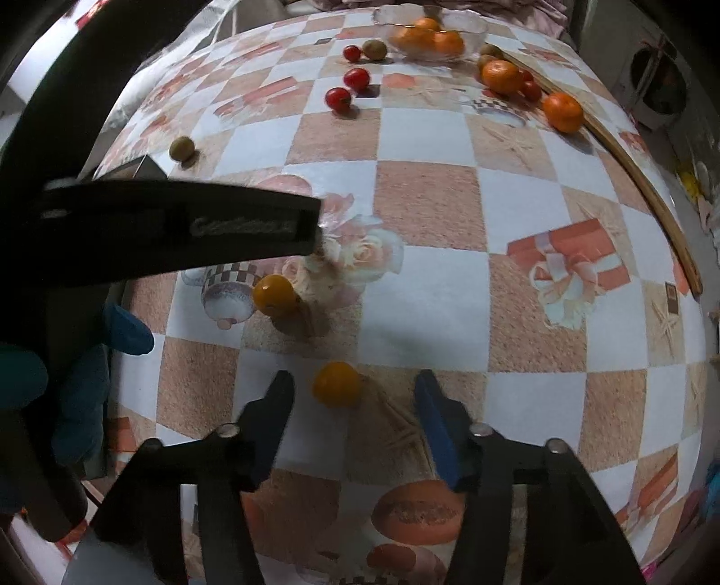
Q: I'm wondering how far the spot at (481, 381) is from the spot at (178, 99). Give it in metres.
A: 0.488 meters.
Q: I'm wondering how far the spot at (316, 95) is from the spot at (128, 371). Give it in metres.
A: 0.281 meters.
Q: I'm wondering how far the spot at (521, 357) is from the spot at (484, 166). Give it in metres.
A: 0.124 meters.
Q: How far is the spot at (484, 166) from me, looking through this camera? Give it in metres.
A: 0.152 meters.
